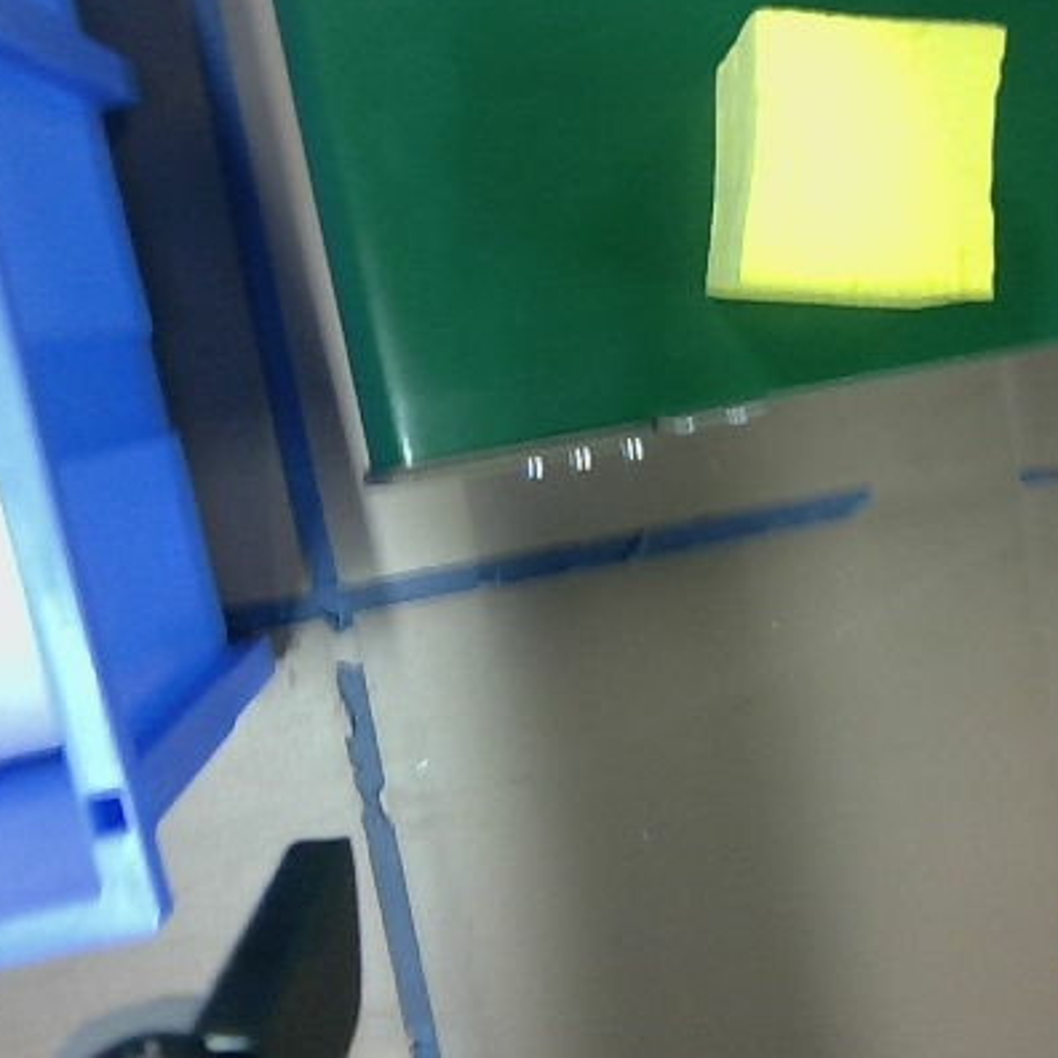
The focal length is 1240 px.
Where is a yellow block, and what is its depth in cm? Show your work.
Pixel: (856, 121)
Opposite edges: (849, 303), (862, 18)
Apparent span = √((862 − 849)² + (303 − 18)²) = 285 px
Actual span ≈ 6.9 cm
Distance = focal length × actual span / apparent span = 1240 × 6.9 / 285 = 30.0 cm
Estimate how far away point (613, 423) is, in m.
0.33
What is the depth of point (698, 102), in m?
0.33
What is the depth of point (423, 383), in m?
0.33
